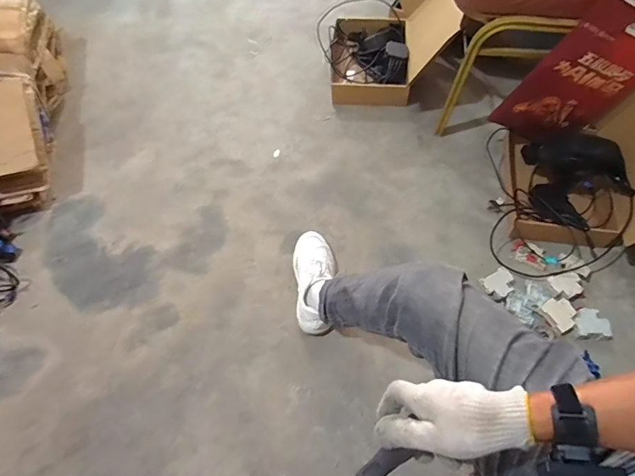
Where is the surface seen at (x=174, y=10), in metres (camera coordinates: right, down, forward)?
(-0.540, -0.869, 1.603)

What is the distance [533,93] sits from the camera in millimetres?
1040

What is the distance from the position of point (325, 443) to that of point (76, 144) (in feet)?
3.725

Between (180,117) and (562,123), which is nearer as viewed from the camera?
(562,123)

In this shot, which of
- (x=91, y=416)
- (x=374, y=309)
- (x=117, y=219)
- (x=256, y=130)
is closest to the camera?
(x=374, y=309)

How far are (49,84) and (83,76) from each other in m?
0.106

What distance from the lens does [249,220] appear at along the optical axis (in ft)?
3.831

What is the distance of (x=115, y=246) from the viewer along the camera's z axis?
115.0cm

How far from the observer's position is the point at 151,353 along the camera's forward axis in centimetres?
100.7

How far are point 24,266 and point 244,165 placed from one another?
0.622 m

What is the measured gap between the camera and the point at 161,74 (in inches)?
58.47

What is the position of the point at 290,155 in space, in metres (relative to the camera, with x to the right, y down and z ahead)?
(-0.077, -0.253, 1.273)

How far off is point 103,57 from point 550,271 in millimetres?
1612

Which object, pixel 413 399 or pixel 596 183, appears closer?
pixel 413 399

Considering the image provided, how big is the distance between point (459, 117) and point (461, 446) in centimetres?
117.3

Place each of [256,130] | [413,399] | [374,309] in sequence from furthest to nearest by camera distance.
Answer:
1. [256,130]
2. [374,309]
3. [413,399]

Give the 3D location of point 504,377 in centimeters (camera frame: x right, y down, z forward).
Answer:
(23.7, 17.6, 51.0)

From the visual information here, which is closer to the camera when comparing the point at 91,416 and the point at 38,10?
the point at 91,416

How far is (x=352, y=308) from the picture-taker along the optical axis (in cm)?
80.2

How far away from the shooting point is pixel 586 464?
36.0 centimetres

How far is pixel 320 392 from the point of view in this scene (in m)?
0.940

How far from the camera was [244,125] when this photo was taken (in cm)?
132.2

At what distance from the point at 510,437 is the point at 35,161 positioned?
1.241 meters
